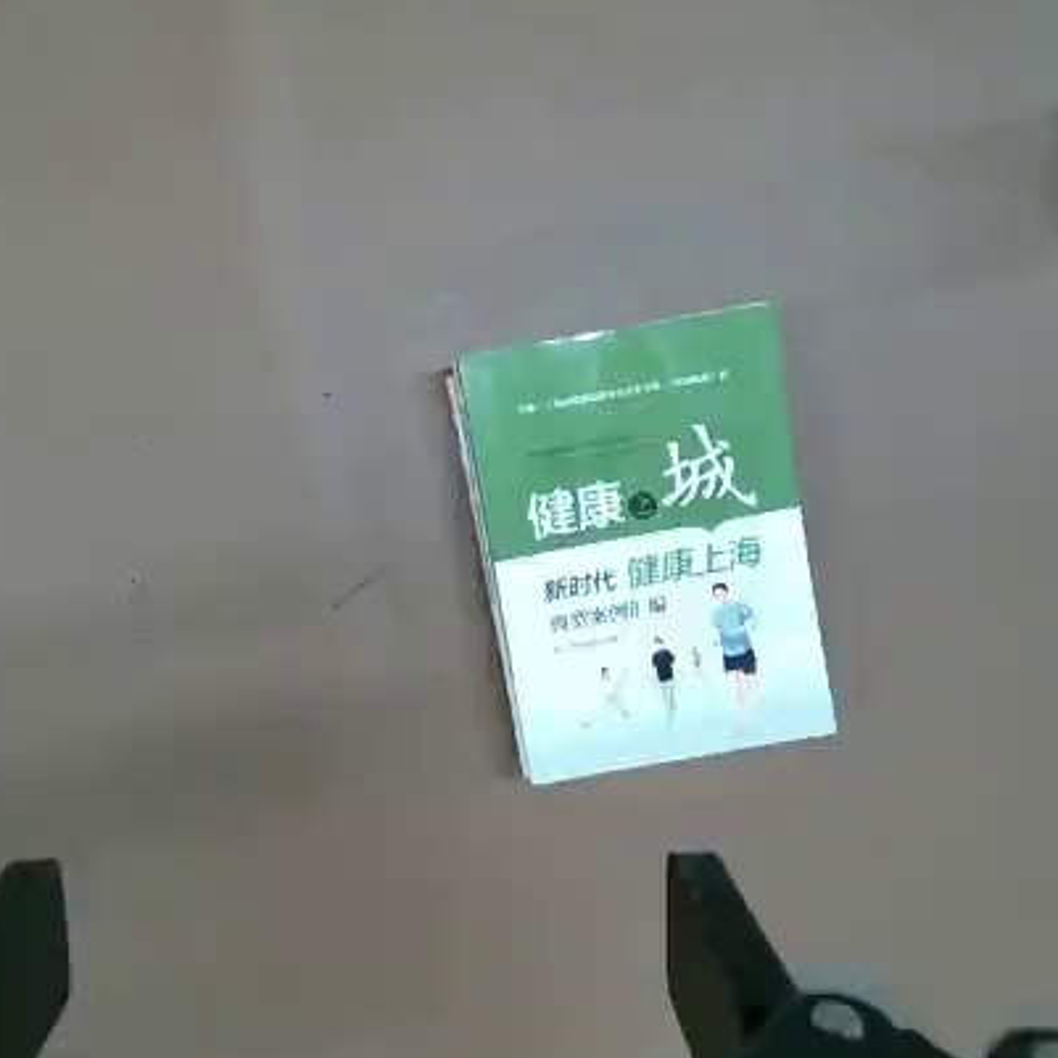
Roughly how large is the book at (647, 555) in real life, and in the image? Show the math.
Real span: about 23.8 cm
Edges: (609, 332), (682, 758)
Span in the image = sqrt((682 - 609)^2 + (758 - 332)^2) = 432 px
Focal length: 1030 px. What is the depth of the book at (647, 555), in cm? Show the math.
Depth = focal length * real span / span in the image = 1030 * 23.8 / 432 = 56.7 cm
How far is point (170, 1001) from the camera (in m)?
0.604
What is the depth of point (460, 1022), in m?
0.610
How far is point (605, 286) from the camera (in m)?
0.591
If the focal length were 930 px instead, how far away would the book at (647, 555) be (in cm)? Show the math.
Depth = focal length * real span / span in the image = 930 * 23.8 / 432 = 51.2 cm
